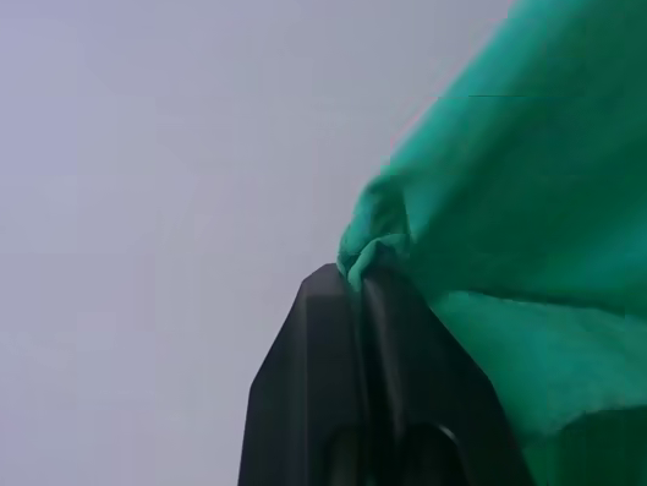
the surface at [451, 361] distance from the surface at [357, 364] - 0.013 meters
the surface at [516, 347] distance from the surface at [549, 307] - 0.019 meters
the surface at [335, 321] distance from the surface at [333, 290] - 0.009 meters
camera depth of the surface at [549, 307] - 0.102 meters
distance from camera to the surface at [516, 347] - 0.088 meters
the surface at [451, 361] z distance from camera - 0.067 meters
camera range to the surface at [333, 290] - 0.081 meters
